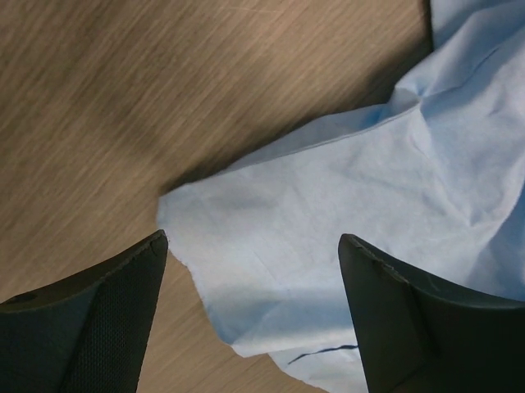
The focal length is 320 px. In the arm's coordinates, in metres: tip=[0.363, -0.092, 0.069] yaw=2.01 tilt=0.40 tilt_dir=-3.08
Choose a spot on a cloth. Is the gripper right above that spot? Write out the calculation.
Cloth: at (252, 221)
Spot straight below the gripper: (242, 184)
Error right in the picture ≈ 0.007 m
Error up in the picture ≈ -0.028 m
Picture right, in the arm's axes = (cos(yaw), sin(yaw)) = (cos(2.01), sin(2.01)) = (-0.425, 0.905)
Picture up, in the arm's axes = (-sin(yaw), cos(yaw)) = (-0.905, -0.425)
Move = error right × picture right + error up × picture up = 0.007 × (-0.425, 0.905) + (-0.028) × (-0.905, -0.425) = (0.022, 0.018) m
New position = tip + move = (0.363, -0.092) + (0.022, 0.018) = (0.385, -0.074) m
Length of the move = √(0.022² + 0.018²) = 0.028 m
Lined up (within 0.02 m)? 0.028 ≥ 0.02, so no
